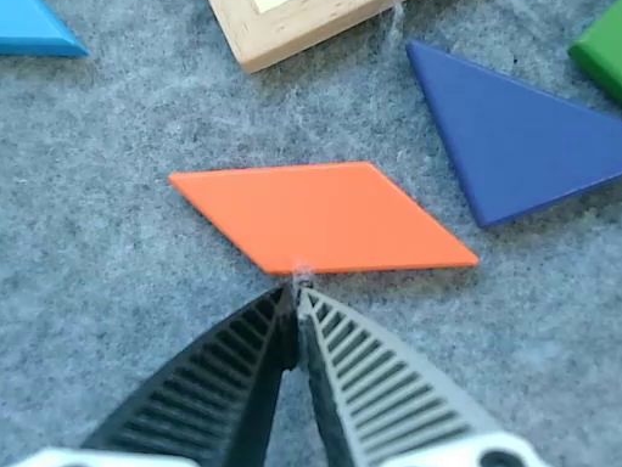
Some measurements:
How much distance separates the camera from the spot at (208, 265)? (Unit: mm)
The depth is 138 millimeters.
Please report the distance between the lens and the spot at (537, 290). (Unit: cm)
The camera is 12.7 centimeters from the spot at (537, 290).
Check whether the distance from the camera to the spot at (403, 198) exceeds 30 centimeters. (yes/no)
No
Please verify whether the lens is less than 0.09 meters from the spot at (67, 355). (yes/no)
No
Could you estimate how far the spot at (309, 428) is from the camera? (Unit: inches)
Around 5.1 inches.
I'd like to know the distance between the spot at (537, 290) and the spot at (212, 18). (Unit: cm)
It comes to 10.4 centimeters.
